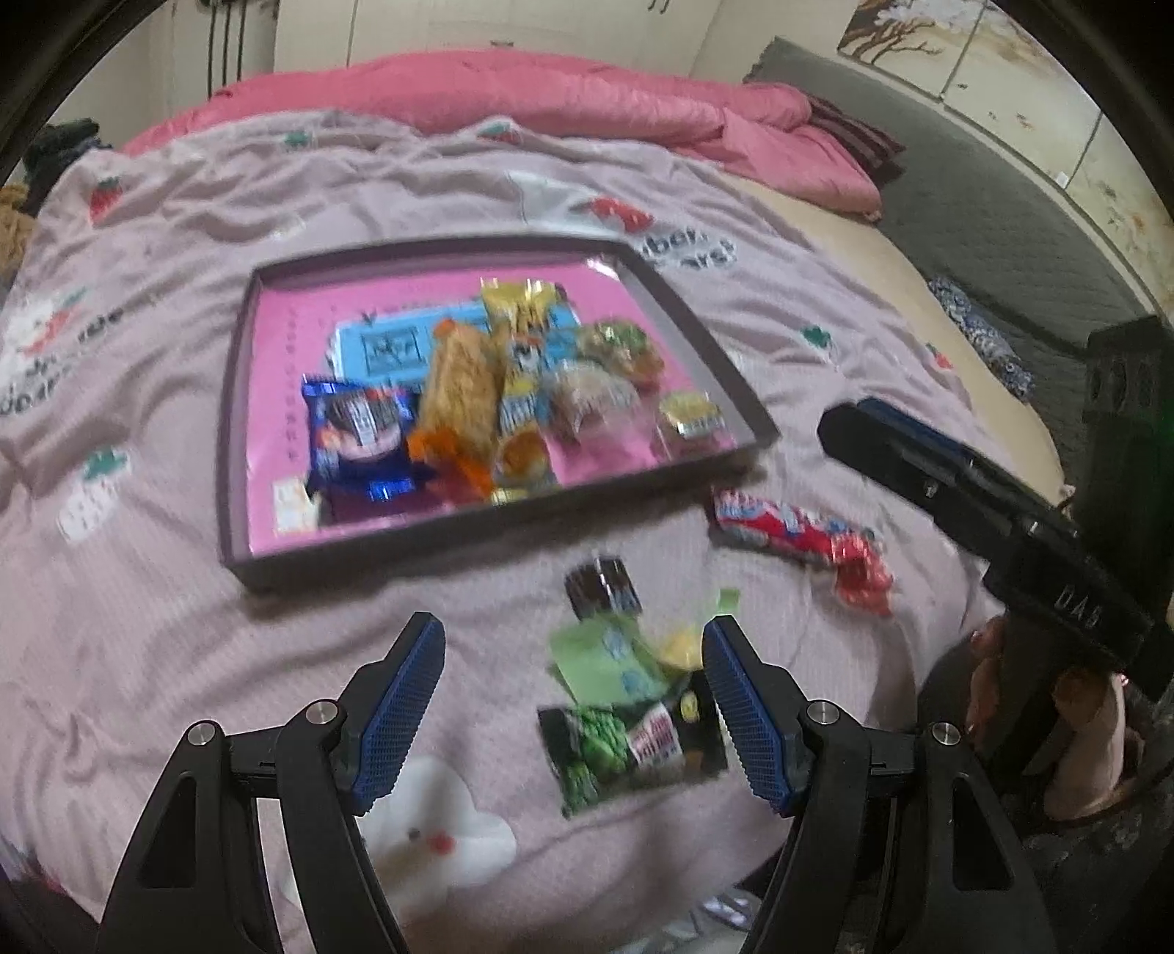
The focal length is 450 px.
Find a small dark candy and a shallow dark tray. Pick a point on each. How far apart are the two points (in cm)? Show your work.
Small dark candy: pixel (602, 584), depth ~ 19.6 cm
Shallow dark tray: pixel (243, 382), depth ~ 20.0 cm
Gap across the image ~ 22.7 cm
Depth gap = 20.0 - 19.6 = 0.4 cm
Distance = sqrt(gap across the image**2 + depth gap**2) = sqrt(22.7**2 + 0.4**2) = 22.7 cm
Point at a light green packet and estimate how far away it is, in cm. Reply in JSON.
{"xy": [610, 657], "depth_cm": 18.2}
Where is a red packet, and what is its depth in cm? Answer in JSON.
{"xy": [778, 525], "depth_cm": 23.6}
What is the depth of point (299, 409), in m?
0.213
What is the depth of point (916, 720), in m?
0.208
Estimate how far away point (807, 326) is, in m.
0.381
